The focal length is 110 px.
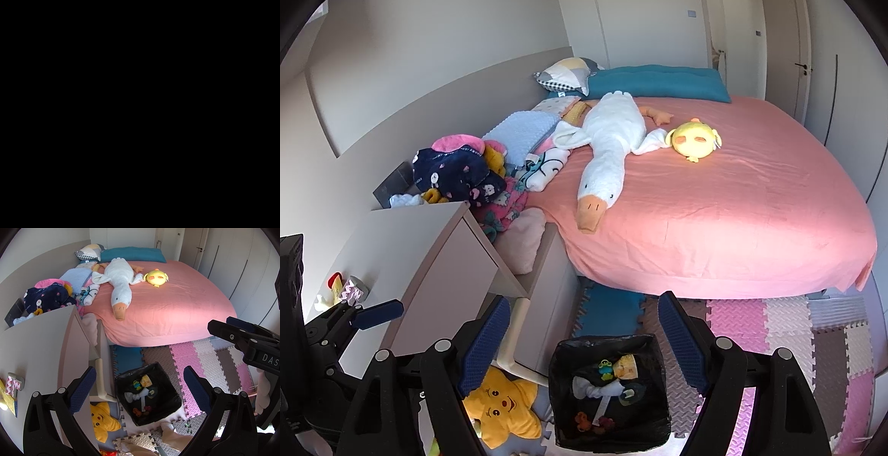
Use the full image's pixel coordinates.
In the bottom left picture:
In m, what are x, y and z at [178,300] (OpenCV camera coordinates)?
(0.297, -0.310, 0.775)

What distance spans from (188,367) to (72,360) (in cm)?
24.0

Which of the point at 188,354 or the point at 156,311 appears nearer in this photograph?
the point at 156,311

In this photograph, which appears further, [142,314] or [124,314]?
[142,314]

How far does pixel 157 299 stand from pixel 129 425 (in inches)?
38.26

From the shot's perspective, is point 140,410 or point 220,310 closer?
point 140,410

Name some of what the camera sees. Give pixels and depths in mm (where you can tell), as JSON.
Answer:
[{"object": "yellow wrapper", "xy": [146, 380], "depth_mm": 797}, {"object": "white cabinet", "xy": [40, 350]}, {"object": "white goose plush", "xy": [120, 286], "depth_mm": 649}, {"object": "yellow chick plush", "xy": [156, 279], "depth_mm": 828}, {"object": "foam floor mat", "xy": [196, 354], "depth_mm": 1016}]

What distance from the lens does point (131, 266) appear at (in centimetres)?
106.0

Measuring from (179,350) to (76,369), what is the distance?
97.7 cm

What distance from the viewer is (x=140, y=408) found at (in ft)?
2.273

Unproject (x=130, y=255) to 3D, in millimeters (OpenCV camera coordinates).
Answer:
(-155, -1269, 1273)

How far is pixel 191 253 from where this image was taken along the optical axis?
180.9cm

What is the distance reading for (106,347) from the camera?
747 millimetres

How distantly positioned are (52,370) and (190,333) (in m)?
1.020

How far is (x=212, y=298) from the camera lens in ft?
2.872

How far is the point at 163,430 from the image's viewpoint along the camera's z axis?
59.6 centimetres

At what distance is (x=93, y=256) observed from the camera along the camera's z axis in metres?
1.092

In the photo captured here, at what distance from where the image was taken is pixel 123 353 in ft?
3.264
